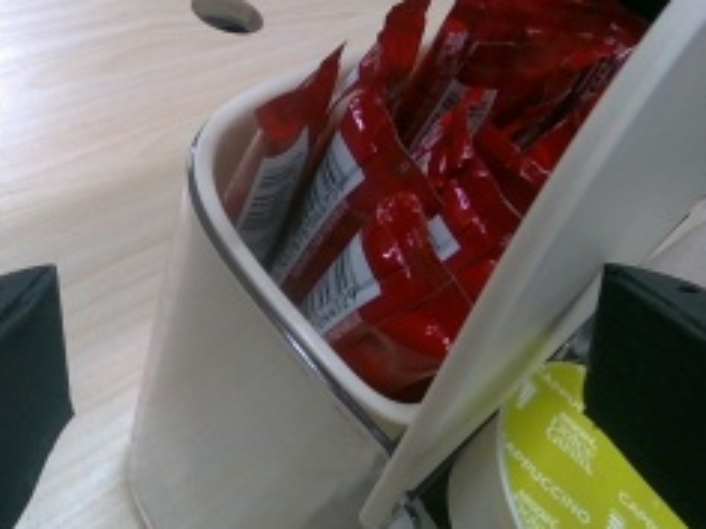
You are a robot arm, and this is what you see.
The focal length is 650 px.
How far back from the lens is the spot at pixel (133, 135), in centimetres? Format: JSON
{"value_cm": 31.3}
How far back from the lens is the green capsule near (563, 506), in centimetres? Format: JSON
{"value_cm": 12.4}
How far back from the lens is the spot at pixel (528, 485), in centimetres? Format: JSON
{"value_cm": 12.4}
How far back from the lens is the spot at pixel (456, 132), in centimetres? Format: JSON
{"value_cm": 12.3}
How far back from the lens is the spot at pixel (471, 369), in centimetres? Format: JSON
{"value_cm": 7.2}
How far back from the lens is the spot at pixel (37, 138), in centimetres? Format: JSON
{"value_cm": 28.8}
